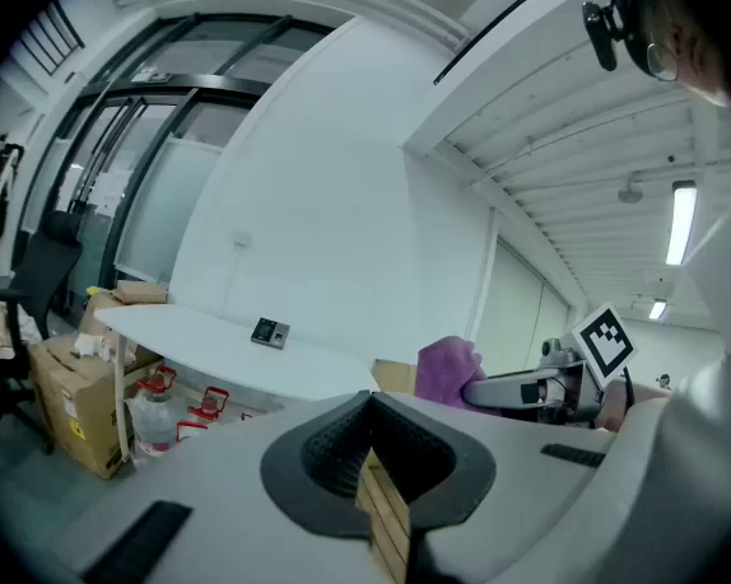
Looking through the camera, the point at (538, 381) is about 0.136 metres away.
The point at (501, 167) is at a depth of 1.399 metres.
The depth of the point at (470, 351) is 0.197 metres.
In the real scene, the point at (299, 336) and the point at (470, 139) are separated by 2.136 metres, point to point.
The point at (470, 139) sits 1.336 metres from the camera.
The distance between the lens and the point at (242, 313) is 1.075 metres.
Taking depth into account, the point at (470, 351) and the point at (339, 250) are 1.168 metres apart.
